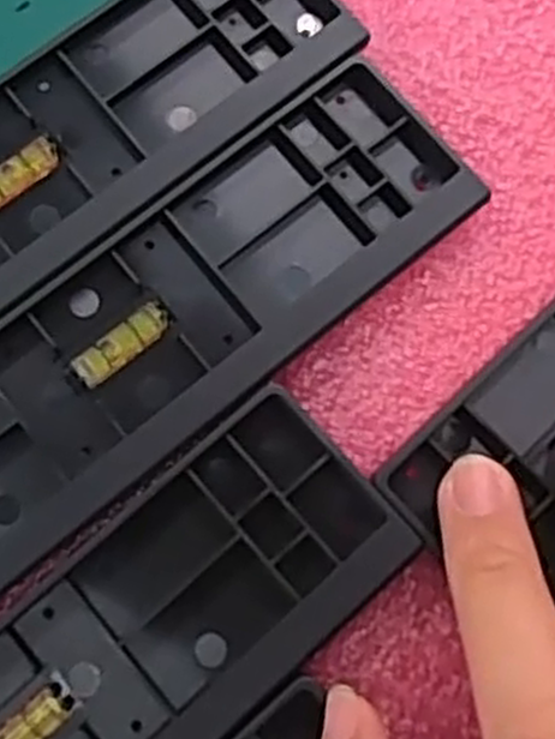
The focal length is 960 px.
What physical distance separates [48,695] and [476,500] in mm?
85

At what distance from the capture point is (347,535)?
189mm

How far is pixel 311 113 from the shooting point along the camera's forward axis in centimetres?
20.5

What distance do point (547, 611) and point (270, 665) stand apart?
1.97 inches

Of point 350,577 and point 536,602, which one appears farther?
point 350,577

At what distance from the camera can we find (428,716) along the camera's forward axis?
7.58 inches

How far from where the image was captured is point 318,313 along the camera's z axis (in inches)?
7.74

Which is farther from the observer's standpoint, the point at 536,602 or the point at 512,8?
the point at 512,8

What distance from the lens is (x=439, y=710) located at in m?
0.19

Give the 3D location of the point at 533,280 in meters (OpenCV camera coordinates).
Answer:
(0.053, -0.019, 0.210)

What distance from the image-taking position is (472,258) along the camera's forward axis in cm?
21.0

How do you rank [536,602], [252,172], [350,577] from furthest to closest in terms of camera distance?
[252,172]
[350,577]
[536,602]

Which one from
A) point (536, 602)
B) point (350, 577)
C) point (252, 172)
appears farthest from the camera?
point (252, 172)

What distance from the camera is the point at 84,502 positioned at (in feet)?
0.60

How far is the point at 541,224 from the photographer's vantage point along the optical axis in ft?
0.70

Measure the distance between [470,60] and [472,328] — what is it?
6.2 centimetres

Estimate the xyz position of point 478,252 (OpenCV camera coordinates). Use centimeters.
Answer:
(4.2, -2.5, 21.0)

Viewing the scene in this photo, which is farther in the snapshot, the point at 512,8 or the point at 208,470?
the point at 512,8

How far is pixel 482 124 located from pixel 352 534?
3.74 inches

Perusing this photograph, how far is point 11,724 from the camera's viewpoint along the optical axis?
17.8 cm

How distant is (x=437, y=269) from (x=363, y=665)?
0.08 meters

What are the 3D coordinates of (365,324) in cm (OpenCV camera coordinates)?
(1.8, -1.0, 20.4)

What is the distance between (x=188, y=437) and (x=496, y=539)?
0.191ft
